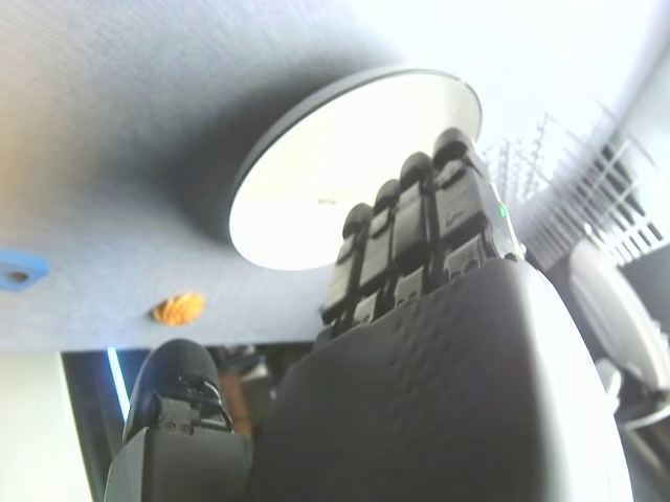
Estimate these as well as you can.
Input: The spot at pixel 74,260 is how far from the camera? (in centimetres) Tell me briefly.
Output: Its depth is about 20.0 centimeters.
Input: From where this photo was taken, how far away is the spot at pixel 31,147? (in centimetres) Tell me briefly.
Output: Estimated at 13.4 centimeters.
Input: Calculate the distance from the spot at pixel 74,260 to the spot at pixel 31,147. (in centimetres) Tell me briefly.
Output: I get 8.7 centimeters.
